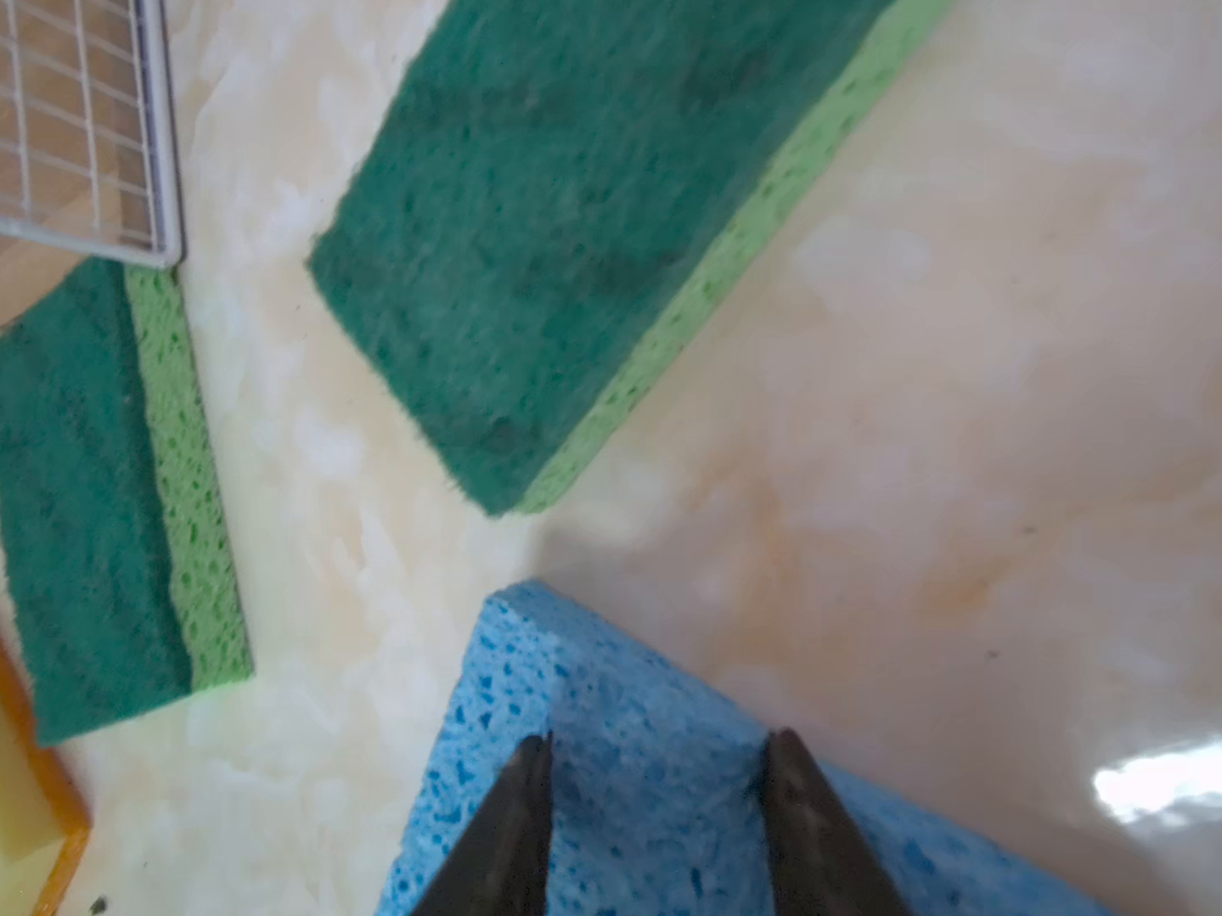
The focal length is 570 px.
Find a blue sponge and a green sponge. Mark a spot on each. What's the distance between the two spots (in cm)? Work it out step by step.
Blue sponge: pixel (661, 876), depth ≈ 8.7 cm
Green sponge: pixel (644, 81), depth ≈ 8.6 cm
Offset in the image plane ≈ 11.3 cm
Depth offset = 8.7 - 8.6 = 0.1 cm
Total distance = √(offset in the image plane² + depth offset²) = √(11.3² + 0.1²) = 11.3 cm
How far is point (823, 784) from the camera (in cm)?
7.9
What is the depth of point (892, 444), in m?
0.092
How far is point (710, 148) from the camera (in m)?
0.082
